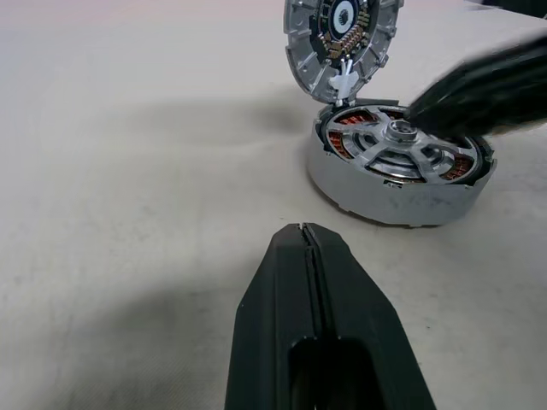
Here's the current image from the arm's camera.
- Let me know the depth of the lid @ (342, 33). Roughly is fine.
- 7 in
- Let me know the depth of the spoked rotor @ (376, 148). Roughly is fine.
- 7 in
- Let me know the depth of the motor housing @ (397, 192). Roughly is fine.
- 6 in
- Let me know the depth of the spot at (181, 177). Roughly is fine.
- 7 in
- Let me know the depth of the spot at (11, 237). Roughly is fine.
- 6 in
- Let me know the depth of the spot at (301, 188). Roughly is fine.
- 7 in
